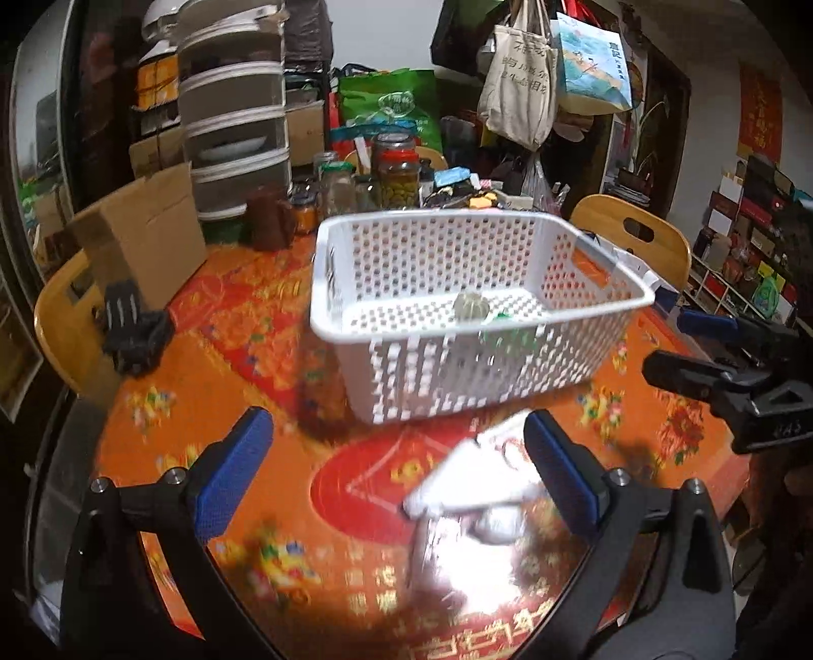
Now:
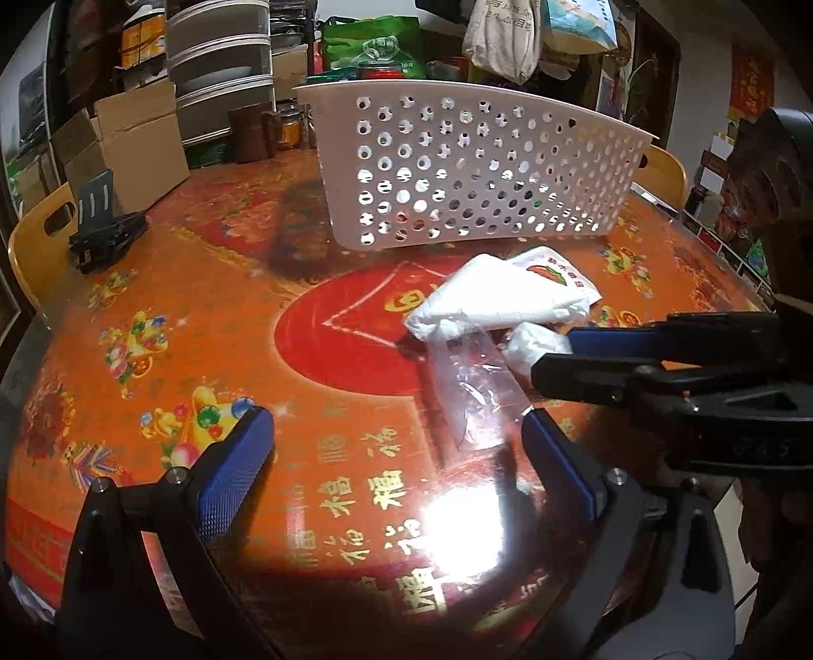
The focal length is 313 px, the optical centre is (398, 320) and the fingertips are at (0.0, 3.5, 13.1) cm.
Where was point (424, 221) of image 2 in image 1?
[425, 401]
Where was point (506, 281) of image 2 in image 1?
[481, 471]
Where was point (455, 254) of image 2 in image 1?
[449, 420]
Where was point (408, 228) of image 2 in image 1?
[411, 408]
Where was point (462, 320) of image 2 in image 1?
[443, 508]
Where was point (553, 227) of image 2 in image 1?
[537, 389]
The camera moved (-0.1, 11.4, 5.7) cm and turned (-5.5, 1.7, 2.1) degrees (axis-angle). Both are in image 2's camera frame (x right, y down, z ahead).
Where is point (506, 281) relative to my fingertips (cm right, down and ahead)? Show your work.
Same point in image 1: (481, 471)
Lens distortion: too large to triangulate
Depth: about 16.1 cm
Right of the camera: about 5.9 cm
Down from the camera: about -2.1 cm
From the fingertips = (right, down, depth) - fingertips = (5.9, -2.1, 16.1) - (0.0, 3.5, 13.1) = (5.9, -5.6, 3.0) cm
Between the fingers? no
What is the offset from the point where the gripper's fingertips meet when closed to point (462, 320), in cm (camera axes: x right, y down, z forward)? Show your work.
Same point in image 1: (443, 508)
Lens distortion: too large to triangulate
Depth: about 14.7 cm
Right of the camera = (x - centre x) * depth / focal length = (462 - 398) * 14.7 / 313 = 3.0 cm
Down from the camera = (y - centre y) * depth / focal length = (320 - 320) * 14.7 / 313 = 0.0 cm
From the fingertips = (right, down, depth) - fingertips = (3.0, 0.0, 14.7) - (0.0, 3.5, 13.1) = (3.0, -3.5, 1.6) cm
Between the fingers? no
